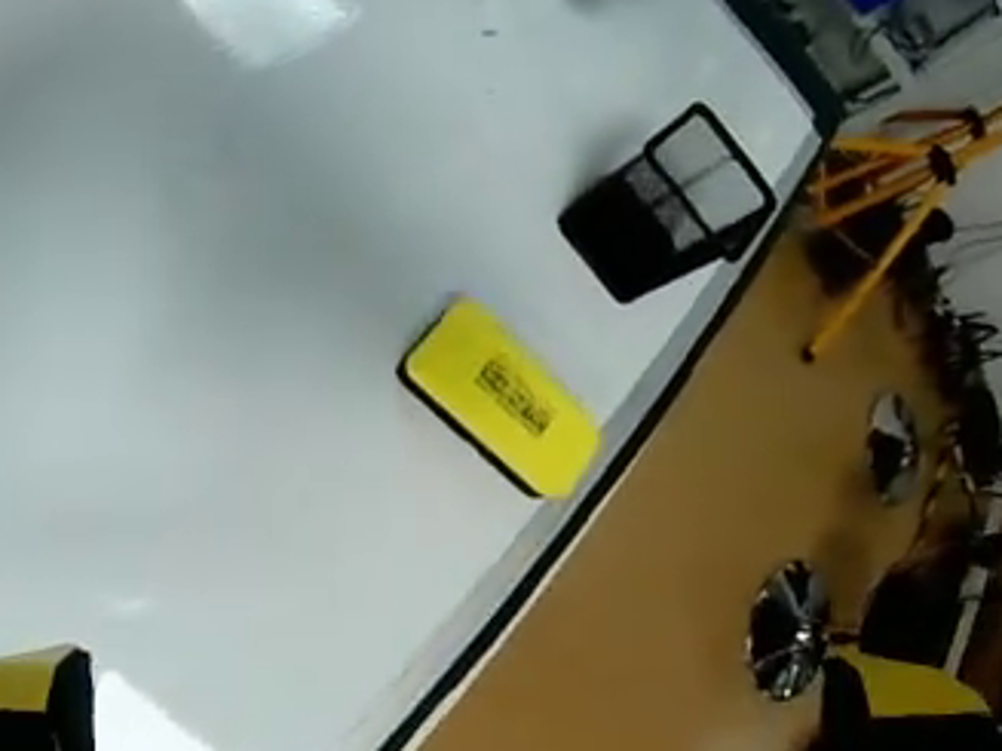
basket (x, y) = (672, 197)
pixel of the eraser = (497, 403)
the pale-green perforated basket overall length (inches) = Not in frame.
